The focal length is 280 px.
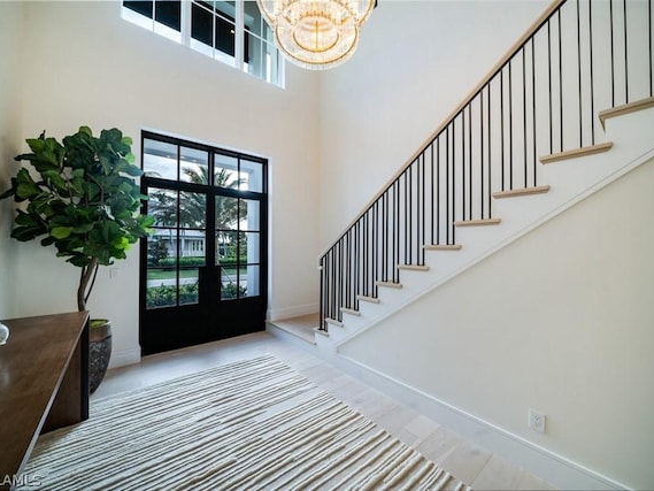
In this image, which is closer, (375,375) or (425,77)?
(375,375)

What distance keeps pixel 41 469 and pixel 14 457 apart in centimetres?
150

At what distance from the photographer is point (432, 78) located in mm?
3535

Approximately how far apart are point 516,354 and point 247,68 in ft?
16.8

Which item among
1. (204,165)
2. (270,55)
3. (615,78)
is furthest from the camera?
(270,55)

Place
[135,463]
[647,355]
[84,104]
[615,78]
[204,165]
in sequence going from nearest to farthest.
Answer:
[647,355]
[135,463]
[615,78]
[84,104]
[204,165]

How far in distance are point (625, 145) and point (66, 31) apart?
497 cm

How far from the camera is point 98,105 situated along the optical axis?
10.3ft

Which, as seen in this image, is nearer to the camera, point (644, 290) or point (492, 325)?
point (644, 290)

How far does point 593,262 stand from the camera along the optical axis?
154 centimetres

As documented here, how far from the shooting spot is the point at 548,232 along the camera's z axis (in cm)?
169

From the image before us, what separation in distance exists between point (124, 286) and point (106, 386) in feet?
3.52

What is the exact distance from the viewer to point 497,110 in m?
2.99

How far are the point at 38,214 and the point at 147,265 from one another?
1246 millimetres

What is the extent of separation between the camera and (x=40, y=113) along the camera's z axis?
285 cm

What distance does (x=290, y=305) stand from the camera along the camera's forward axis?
4.74m

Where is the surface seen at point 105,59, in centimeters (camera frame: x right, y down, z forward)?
(-257, -215, 321)

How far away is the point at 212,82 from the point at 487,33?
11.6ft

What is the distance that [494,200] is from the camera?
1.95 metres

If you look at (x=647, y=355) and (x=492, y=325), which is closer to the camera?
(x=647, y=355)

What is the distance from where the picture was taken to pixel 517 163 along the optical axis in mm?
2848

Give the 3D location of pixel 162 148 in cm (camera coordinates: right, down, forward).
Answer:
(-217, -128, 367)

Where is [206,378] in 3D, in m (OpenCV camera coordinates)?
(-1.26, 1.40, 2.90)
